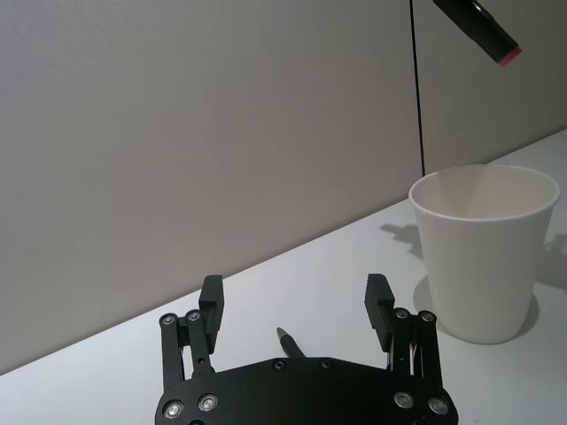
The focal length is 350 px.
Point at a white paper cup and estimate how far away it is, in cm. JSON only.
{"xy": [479, 267], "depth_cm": 21.6}
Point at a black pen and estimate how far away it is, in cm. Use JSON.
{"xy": [290, 347], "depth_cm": 29.2}
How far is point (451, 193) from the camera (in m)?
0.272
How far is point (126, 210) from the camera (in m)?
0.355
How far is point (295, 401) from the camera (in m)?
0.102
